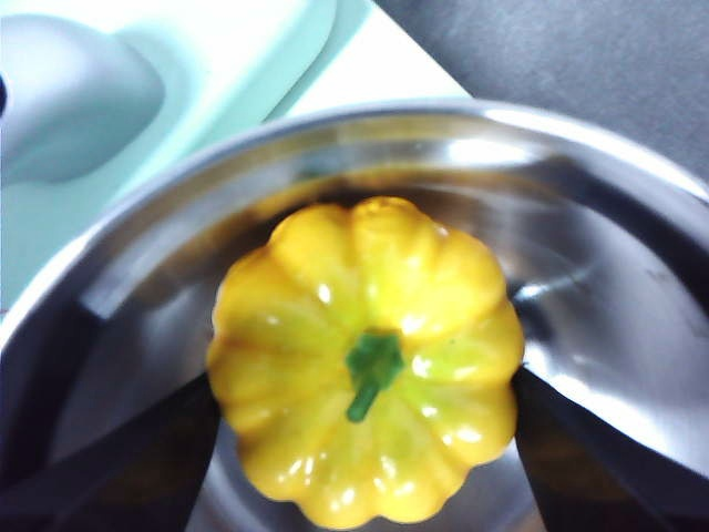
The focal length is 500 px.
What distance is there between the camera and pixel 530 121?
93mm

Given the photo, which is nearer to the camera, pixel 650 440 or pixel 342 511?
pixel 342 511

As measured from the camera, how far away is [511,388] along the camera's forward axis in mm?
112

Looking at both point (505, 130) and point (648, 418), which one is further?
point (648, 418)

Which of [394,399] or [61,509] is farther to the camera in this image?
[394,399]

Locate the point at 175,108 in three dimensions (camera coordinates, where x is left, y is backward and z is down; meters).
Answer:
(0.046, -0.123, -0.038)

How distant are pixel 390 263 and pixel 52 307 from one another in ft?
0.23

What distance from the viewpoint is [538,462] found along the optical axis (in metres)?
0.10

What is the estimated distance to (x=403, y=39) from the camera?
149 millimetres

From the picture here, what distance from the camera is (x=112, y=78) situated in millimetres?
106

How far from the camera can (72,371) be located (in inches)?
4.44

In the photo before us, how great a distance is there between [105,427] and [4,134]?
0.238 feet

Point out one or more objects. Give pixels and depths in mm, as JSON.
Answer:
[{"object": "pumpkin", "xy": [371, 359], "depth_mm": 96}]

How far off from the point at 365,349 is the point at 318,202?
0.04m

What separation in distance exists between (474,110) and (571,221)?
0.04 meters

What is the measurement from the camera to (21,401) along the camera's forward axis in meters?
0.10

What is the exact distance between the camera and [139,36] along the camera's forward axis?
0.12 metres

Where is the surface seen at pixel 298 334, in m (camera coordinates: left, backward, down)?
(0.013, -0.101, 0.014)
